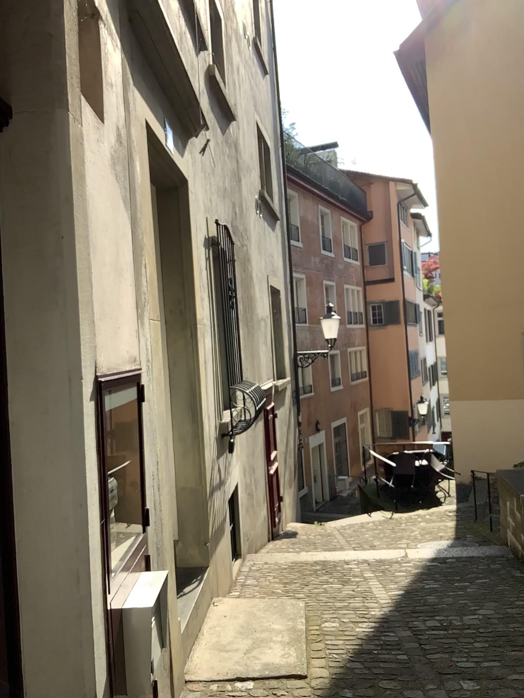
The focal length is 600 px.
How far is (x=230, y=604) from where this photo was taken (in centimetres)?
409

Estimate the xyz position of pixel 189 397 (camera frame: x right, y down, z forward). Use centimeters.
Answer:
(-52, 35, 431)

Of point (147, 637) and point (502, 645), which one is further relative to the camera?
point (502, 645)

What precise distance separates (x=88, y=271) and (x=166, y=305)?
97.2 inches

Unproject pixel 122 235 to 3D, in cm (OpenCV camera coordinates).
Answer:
(-55, -44, 234)

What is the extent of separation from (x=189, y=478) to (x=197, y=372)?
75cm

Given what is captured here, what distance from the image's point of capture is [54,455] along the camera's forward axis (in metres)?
1.78

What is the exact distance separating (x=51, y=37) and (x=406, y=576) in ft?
14.7

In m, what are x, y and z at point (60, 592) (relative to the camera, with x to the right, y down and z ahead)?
(-0.60, 0.72, 1.78)

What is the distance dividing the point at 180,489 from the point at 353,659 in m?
1.58

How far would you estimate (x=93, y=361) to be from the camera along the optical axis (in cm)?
192

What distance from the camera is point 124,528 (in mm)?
2550

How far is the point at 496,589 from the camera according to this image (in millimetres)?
4404

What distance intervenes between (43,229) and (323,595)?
356 cm

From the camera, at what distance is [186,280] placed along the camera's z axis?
4457mm

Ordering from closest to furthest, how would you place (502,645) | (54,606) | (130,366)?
(54,606), (130,366), (502,645)

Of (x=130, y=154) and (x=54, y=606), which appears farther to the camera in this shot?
(x=130, y=154)

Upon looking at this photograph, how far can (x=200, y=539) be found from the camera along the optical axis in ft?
14.0

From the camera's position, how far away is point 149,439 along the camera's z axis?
9.00 ft

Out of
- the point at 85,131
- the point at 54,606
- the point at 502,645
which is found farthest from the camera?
the point at 502,645

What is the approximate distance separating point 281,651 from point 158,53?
11.0 ft

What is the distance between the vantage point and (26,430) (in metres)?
1.77
